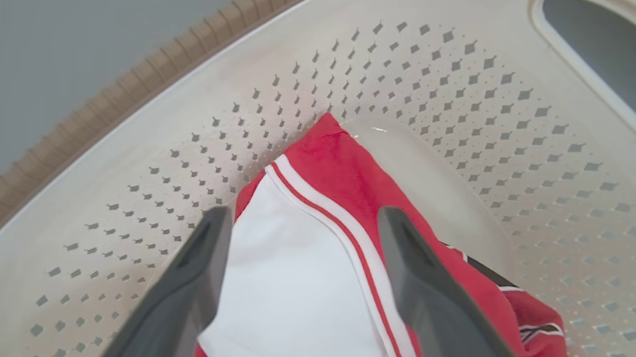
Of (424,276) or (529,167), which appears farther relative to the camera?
(529,167)

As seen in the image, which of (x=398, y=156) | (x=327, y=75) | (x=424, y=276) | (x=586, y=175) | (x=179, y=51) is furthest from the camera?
(x=398, y=156)

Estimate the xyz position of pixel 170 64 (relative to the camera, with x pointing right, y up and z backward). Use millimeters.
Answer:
(-60, 46, -149)

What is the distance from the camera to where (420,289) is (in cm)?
7.5

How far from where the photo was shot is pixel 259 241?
0.230 meters

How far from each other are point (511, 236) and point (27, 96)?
40.8 centimetres

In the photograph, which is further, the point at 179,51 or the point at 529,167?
the point at 529,167

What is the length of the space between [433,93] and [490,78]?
0.042 m

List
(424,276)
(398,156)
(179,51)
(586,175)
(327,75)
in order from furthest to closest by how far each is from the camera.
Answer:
(398,156) → (327,75) → (586,175) → (179,51) → (424,276)

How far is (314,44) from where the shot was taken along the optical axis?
20.0 centimetres

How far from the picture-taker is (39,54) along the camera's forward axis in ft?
1.052

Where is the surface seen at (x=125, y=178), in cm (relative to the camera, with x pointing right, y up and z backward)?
(-9.5, 0.0, -17.9)

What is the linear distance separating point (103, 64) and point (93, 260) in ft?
0.662

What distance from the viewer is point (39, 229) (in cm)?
15.5

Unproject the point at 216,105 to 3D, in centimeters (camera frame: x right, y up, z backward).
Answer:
(-5.2, 3.7, -18.8)

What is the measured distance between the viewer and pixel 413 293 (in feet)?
0.256

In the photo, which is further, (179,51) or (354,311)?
(354,311)

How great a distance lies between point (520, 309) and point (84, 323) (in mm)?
241

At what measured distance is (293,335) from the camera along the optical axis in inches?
8.25

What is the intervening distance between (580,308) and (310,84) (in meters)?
0.202

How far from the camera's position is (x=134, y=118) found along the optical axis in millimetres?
156

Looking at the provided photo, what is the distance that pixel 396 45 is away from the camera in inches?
8.72

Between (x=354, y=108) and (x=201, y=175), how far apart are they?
12.3cm
